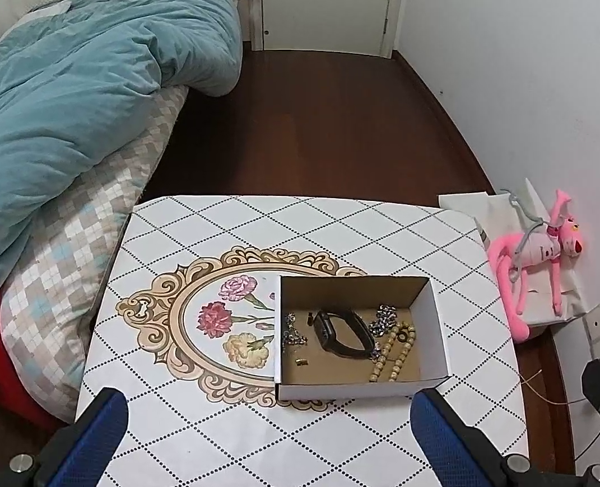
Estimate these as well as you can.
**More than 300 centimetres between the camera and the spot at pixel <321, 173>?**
no

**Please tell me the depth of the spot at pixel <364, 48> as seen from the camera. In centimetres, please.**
204.8 centimetres

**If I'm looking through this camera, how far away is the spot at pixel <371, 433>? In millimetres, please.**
328 millimetres

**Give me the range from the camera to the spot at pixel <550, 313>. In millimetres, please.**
719 millimetres

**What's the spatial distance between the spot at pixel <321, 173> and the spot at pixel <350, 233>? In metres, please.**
0.805 metres

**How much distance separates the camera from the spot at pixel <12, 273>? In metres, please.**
0.359 metres

